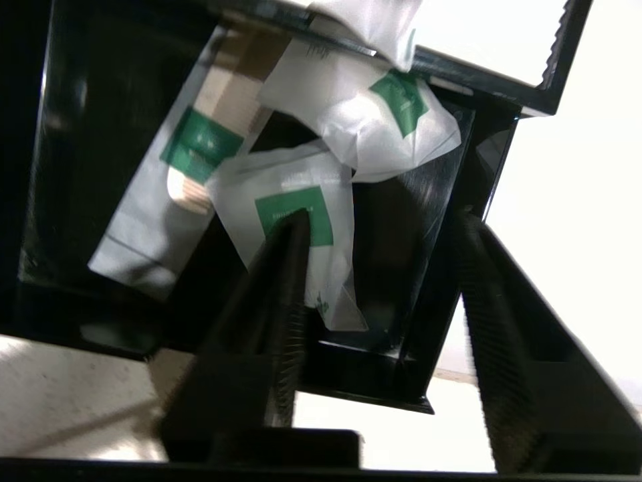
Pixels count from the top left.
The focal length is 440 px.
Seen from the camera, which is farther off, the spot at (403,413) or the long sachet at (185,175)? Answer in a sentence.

Comparing the long sachet at (185,175) and the spot at (403,413), the more distant object is the spot at (403,413).

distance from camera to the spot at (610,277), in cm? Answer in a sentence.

Along the camera's viewing axis, the spot at (610,277) is 39.5 cm out.

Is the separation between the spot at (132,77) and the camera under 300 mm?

yes

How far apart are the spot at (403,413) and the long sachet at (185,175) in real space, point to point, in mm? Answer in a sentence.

The distance of the spot at (403,413) from the long sachet at (185,175) is about 178 mm.

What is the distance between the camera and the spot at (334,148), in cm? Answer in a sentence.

The camera sees the spot at (334,148) at a depth of 19.2 cm.

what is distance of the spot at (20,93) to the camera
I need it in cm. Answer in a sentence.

Relative to the camera, the spot at (20,93) sits at a depth of 19.0 cm.

